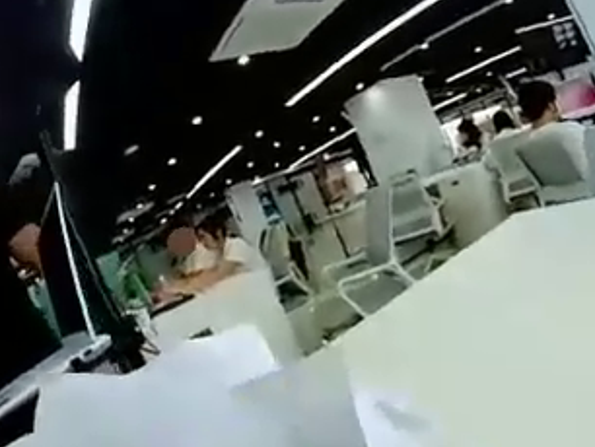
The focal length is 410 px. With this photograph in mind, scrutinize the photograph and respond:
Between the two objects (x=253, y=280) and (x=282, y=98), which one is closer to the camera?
(x=253, y=280)

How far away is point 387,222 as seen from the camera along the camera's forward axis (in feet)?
7.01

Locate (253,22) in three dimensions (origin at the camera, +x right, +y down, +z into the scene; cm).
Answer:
(-37.3, -160.5, 296.9)

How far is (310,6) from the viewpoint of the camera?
3023 mm

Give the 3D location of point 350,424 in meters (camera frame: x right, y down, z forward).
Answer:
(0.020, 0.076, 0.142)

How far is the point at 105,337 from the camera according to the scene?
557mm

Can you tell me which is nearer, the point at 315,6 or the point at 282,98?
the point at 315,6

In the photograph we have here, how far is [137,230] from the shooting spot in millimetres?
4857

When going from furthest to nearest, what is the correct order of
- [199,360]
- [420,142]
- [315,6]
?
[420,142]
[315,6]
[199,360]

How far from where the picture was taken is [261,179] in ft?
18.13

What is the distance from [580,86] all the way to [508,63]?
99.78 inches

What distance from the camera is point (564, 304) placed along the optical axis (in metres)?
0.37

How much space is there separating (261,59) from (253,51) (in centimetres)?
76.1

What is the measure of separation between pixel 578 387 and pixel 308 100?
486.4cm

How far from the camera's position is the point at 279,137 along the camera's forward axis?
4.97m

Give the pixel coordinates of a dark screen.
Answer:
(6,68)

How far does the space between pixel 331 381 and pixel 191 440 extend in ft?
0.23

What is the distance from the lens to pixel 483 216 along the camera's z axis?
122.98 inches
